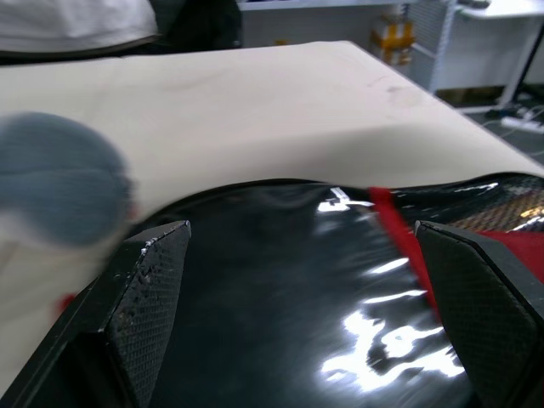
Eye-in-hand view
If I'm looking through this camera, how far away is the surface at <515, 320>? In mm, please. Answer in a sentence.
From the look of it, the surface at <515, 320> is 61 millimetres from the camera.
From the camera's point of view, which is nearer: the surface at <325, 185> or the surface at <337, 345>? Answer in a sentence.
Comparing how far the surface at <325, 185> and the surface at <337, 345> are from the camera, the nearer is the surface at <337, 345>.
Where along the depth axis is the surface at <265, 337>, counting from the camera? In mm, please. Answer in a sentence.
Seen from the camera, the surface at <265, 337> lies at a depth of 140 millimetres.
